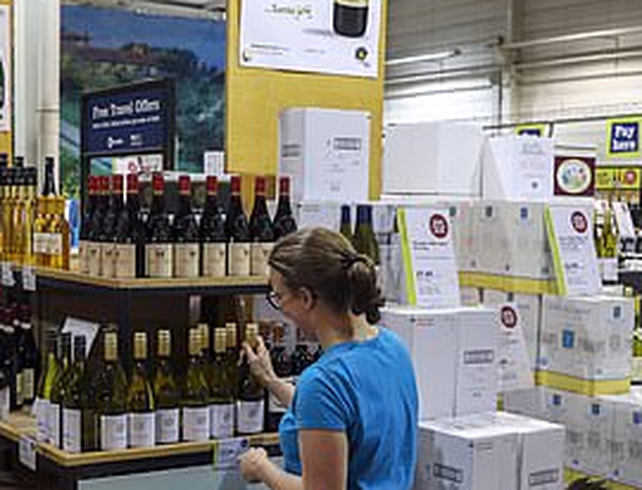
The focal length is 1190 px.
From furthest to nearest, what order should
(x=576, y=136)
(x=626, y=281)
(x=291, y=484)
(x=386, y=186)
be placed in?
(x=576, y=136)
(x=626, y=281)
(x=386, y=186)
(x=291, y=484)

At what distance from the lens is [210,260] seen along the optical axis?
310cm

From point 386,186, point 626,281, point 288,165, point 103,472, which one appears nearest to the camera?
point 103,472

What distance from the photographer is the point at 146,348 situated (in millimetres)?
3048

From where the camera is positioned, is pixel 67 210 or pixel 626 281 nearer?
pixel 67 210

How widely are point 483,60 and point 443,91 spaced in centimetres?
100

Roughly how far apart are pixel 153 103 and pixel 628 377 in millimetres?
1790

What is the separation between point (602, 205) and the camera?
21.6 ft

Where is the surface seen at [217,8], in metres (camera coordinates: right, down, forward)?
(-1.69, -3.83, 19.82)

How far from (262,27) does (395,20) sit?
49.6 ft

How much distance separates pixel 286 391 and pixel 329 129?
1094 mm

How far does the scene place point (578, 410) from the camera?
386cm

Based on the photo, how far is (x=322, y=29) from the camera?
3.80m

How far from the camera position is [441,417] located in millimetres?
3385

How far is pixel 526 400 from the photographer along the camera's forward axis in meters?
3.98

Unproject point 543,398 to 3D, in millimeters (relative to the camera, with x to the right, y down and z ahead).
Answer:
(742, 512, 3951)

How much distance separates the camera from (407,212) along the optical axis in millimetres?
3528

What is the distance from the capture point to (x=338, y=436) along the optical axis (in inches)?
91.0

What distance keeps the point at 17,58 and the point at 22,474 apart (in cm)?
409

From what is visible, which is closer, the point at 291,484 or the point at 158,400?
the point at 291,484

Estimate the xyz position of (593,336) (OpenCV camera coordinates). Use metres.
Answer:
(0.87, 0.29, 3.79)

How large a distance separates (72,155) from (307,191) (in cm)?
1343

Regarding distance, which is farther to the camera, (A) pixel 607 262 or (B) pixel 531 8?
(B) pixel 531 8
